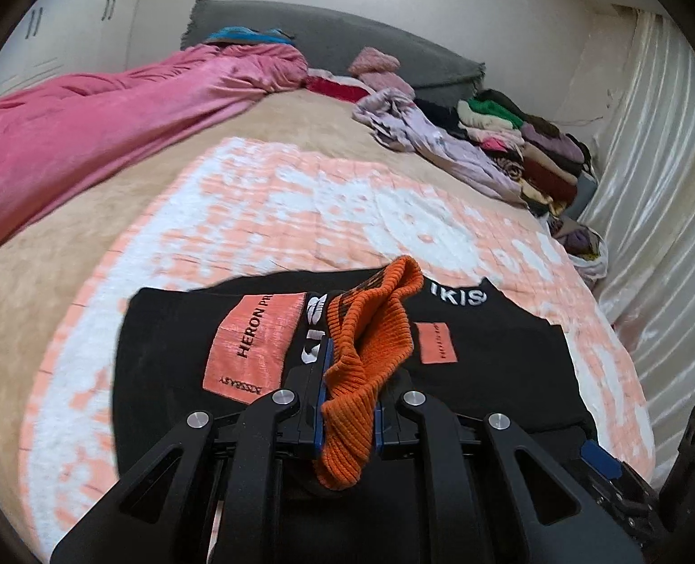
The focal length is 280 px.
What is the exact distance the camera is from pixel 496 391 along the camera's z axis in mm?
231

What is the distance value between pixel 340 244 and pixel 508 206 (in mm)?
698

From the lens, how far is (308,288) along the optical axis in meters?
0.24

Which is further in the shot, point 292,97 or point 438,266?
point 292,97

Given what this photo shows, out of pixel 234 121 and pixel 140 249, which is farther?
pixel 234 121

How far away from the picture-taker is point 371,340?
0.328ft

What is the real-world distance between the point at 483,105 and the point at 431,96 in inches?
14.62

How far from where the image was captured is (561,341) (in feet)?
1.00

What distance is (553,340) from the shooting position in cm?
30.4

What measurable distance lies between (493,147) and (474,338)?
1.53m

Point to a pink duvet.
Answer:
(100, 127)

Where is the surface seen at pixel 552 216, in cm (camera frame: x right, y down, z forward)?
(131.0, -41.6, 138.1)

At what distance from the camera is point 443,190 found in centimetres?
60.8

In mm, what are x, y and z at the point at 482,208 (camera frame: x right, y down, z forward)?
(346, -188, 632)

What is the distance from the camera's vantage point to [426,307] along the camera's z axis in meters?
0.28

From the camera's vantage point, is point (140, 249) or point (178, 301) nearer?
point (178, 301)

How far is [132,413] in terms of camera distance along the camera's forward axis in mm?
126

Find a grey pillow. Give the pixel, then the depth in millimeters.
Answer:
(348, 42), 1295 millimeters

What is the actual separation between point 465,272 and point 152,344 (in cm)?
38.7
